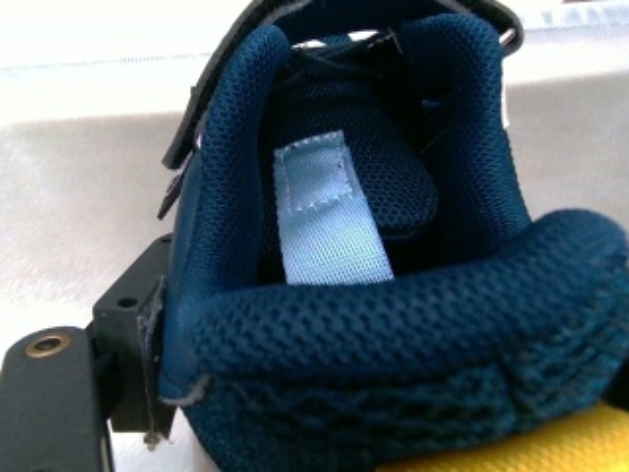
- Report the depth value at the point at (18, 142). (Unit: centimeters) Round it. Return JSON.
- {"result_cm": 20}
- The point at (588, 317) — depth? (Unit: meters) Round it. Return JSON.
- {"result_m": 0.06}
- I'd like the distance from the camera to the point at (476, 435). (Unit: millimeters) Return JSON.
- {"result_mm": 58}
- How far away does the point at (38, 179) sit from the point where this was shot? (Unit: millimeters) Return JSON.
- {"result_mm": 186}
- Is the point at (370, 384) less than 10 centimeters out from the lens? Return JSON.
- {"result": true}
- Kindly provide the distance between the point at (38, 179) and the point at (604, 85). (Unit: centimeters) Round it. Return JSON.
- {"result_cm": 28}
